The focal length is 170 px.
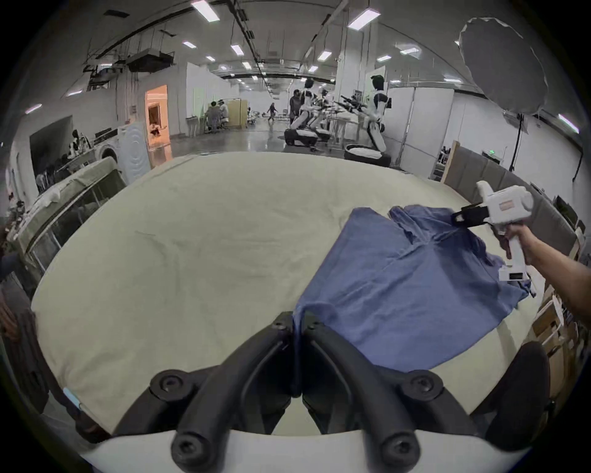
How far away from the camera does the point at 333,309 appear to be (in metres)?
0.17

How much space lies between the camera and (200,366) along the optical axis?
147 millimetres

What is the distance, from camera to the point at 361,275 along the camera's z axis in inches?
10.32

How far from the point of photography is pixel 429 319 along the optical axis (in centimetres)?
16.6

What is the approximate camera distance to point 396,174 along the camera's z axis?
2.973 ft

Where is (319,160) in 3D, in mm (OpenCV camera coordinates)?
(125, -400, 862)

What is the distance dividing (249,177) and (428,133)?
3.16 metres

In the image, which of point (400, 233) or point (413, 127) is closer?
point (400, 233)

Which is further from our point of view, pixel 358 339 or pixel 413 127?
pixel 413 127

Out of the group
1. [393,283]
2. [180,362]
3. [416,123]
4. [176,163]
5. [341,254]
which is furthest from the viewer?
[416,123]

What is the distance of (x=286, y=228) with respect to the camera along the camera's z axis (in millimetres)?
361

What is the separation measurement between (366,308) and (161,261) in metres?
0.34

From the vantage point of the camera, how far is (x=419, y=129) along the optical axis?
2199 mm

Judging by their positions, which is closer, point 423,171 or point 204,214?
point 204,214

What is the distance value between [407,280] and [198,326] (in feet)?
0.99

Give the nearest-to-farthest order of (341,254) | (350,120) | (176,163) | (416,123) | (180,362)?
1. (180,362)
2. (341,254)
3. (176,163)
4. (416,123)
5. (350,120)

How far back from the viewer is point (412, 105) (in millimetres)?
2184

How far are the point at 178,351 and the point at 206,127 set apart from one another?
288.22 inches

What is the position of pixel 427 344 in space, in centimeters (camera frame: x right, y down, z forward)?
(15.3, 12.5, 14.0)

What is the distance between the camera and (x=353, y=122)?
118.70 inches

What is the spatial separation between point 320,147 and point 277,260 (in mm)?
3888

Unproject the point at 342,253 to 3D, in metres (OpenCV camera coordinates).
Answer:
(0.082, 0.029, 0.302)

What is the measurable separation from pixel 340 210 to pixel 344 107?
2691mm
